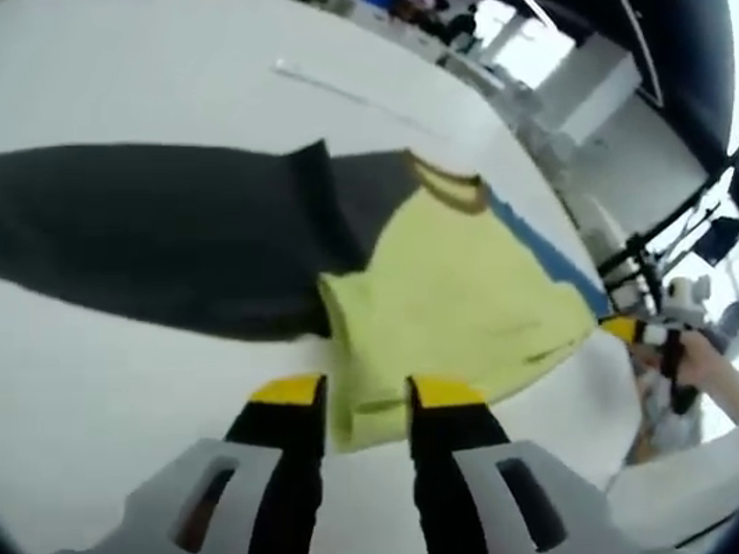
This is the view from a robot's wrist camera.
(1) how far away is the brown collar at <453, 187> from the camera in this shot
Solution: 32.1 centimetres
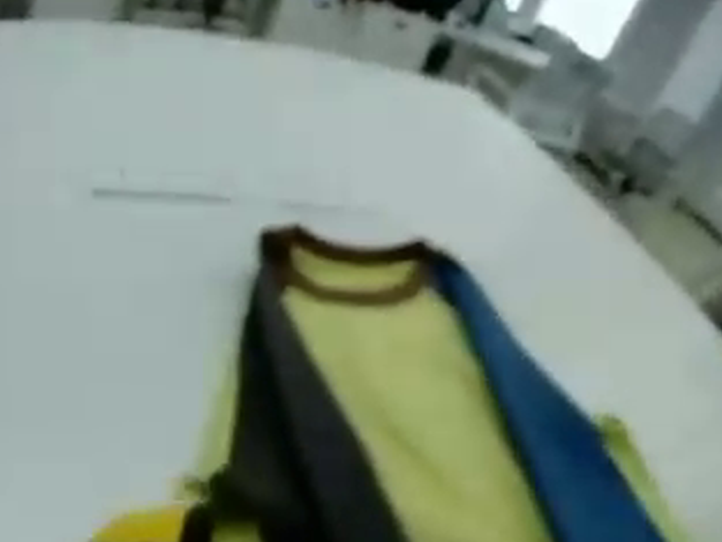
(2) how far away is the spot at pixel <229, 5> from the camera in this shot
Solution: 394.6 centimetres
